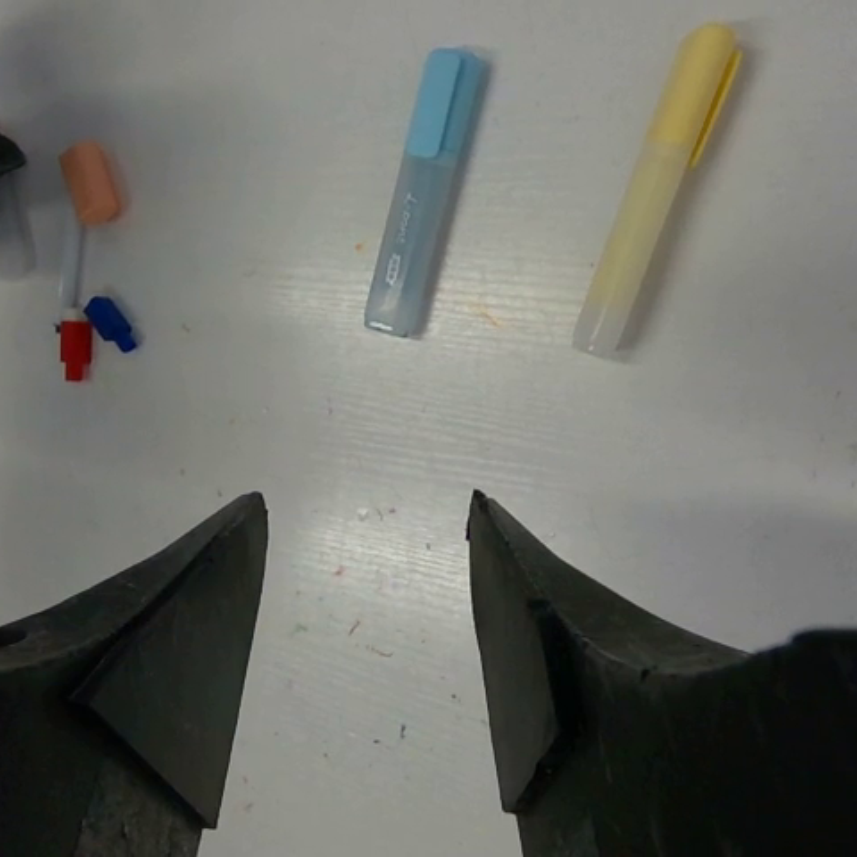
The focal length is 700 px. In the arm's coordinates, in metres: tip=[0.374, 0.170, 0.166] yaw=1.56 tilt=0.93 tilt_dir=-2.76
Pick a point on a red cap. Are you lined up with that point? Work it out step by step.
Red cap: pixel (74, 349)
Spot straight below the gripper: (552, 455)
Error right in the picture ≈ -0.263 m
Error up in the picture ≈ 0.051 m
Picture right, in the arm's axes = (cos(yaw), sin(yaw)) = (cos(1.56), sin(1.56)) = (0.011, 1.000)
Picture up, in the arm's axes = (-sin(yaw), cos(yaw)) = (-1.000, 0.011)
Move = error right · picture right + error up · picture up = -0.263 · (0.011, 1.000) + 0.051 · (-1.000, 0.011) = (-0.054, -0.262) m
Goal = tip + move = (0.374, 0.170) + (-0.054, -0.262) = (0.320, -0.092) m
Length of the move = √((-0.054)² + (-0.262)²) = 0.268 m
Lined up (within 0.02 m)? 0.268 ≥ 0.02, so no
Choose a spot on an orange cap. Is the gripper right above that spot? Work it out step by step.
Orange cap: pixel (91, 184)
Spot straight below the gripper: (552, 455)
Error right in the picture ≈ -0.236 m
Error up in the picture ≈ 0.135 m
Picture right, in the arm's axes = (cos(yaw), sin(yaw)) = (cos(1.56), sin(1.56)) = (0.011, 1.000)
Picture up, in the arm's axes = (-sin(yaw), cos(yaw)) = (-1.000, 0.011)
Move = error right · picture right + error up · picture up = -0.236 · (0.011, 1.000) + 0.135 · (-1.000, 0.011) = (-0.138, -0.235) m
Goal = tip + move = (0.374, 0.170) + (-0.138, -0.235) = (0.236, -0.065) m
Length of the move = √((-0.138)² + (-0.235)²) = 0.273 m
Lined up (within 0.02 m)? 0.273 ≥ 0.02, so no
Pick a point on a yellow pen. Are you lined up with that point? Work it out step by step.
Yellow pen: pixel (659, 188)
Spot straight below the gripper: (552, 455)
Error right in the picture ≈ 0.043 m
Error up in the picture ≈ 0.096 m
Picture right, in the arm's axes = (cos(yaw), sin(yaw)) = (cos(1.56), sin(1.56)) = (0.011, 1.000)
Picture up, in the arm's axes = (-sin(yaw), cos(yaw)) = (-1.000, 0.011)
Move = error right · picture right + error up · picture up = 0.043 · (0.011, 1.000) + 0.096 · (-1.000, 0.011) = (-0.096, 0.044) m
Goal = tip + move = (0.374, 0.170) + (-0.096, 0.044) = (0.278, 0.214) m
Length of the move = √((-0.096)² + 0.044²) = 0.106 m
Lined up (within 0.02 m)? 0.106 ≥ 0.02, so no
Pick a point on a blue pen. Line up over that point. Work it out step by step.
Blue pen: pixel (415, 195)
Spot straight below the gripper: (552, 455)
Error right in the picture ≈ -0.053 m
Error up in the picture ≈ 0.107 m
Picture right, in the arm's axes = (cos(yaw), sin(yaw)) = (cos(1.56), sin(1.56)) = (0.011, 1.000)
Picture up, in the arm's axes = (-sin(yaw), cos(yaw)) = (-1.000, 0.011)
Move = error right · picture right + error up · picture up = -0.053 · (0.011, 1.000) + 0.107 · (-1.000, 0.011) = (-0.108, -0.052) m
Goal = tip + move = (0.374, 0.170) + (-0.108, -0.052) = (0.266, 0.118) m
Length of the move = √((-0.108)² + (-0.052)²) = 0.120 m
Lined up before moving (within 0.02 m)? 0.120 ≥ 0.02, so no
